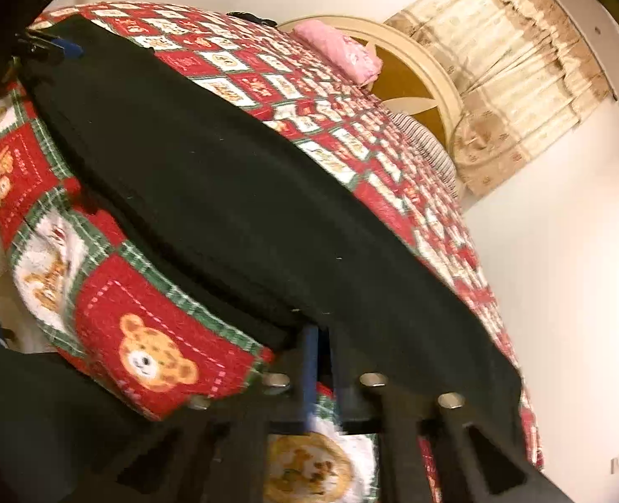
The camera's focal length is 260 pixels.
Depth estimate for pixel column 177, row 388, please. 8.9 centimeters
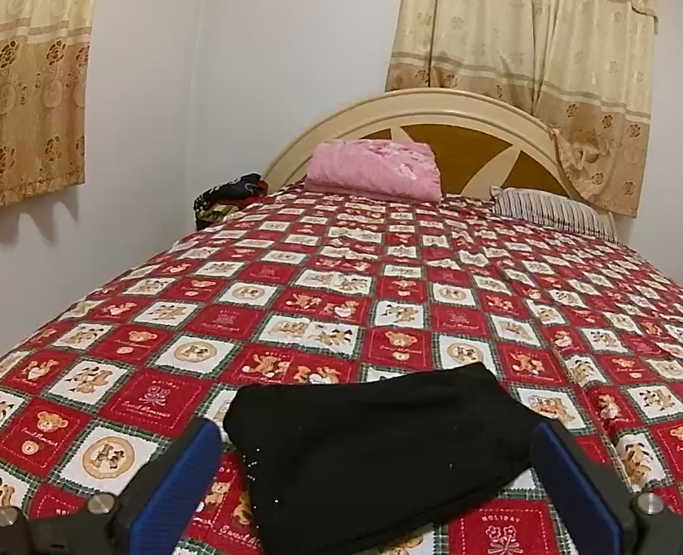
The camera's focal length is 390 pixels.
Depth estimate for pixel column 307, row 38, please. 179.8 centimeters
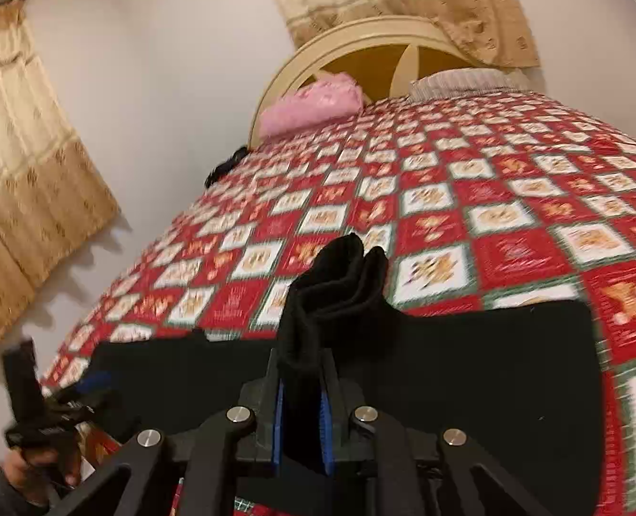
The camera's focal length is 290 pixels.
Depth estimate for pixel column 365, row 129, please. 100.9 centimeters
